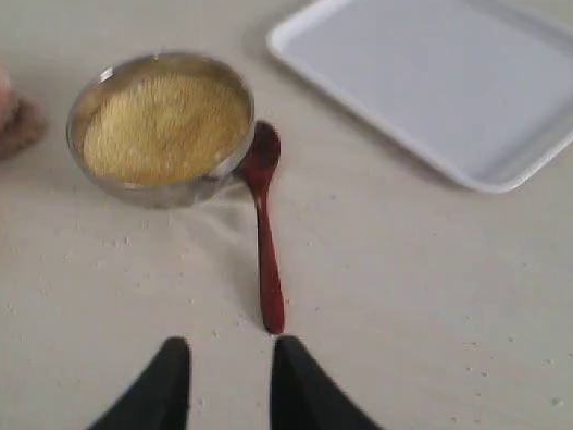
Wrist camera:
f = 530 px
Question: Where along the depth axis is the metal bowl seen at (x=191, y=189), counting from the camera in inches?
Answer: Maybe 14.6 inches.

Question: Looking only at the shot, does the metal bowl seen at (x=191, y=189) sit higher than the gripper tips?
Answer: Yes.

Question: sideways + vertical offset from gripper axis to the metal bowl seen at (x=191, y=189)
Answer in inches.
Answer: The gripper should go 1.0 inches left and 1.2 inches down.

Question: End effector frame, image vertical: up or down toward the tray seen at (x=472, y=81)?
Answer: Up in the wrist-cam view.

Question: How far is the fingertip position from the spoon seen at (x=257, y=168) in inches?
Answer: 12.0 inches.

